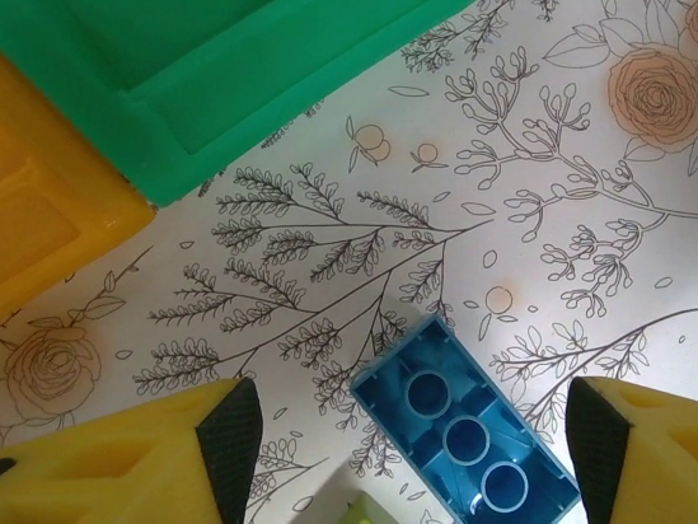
The straight-line distance between the gripper tips and the teal-green plastic bin @ (312, 34) is 10 cm.
Aligning the claw with the small blue studded plastic brick @ (465, 435) in the gripper's frame takes 2 cm right and 4 cm down.
Looking down the gripper's axis, the fingertips are behind the small blue studded plastic brick @ (465, 435) by 3 cm.
